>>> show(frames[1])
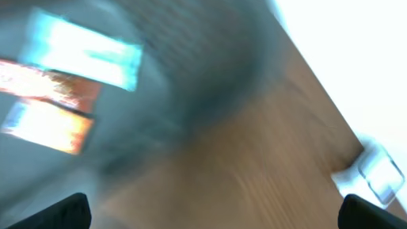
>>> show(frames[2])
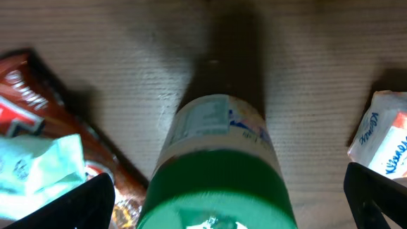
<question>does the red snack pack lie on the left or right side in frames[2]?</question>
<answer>left</answer>
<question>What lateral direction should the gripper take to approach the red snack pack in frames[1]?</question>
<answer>left</answer>
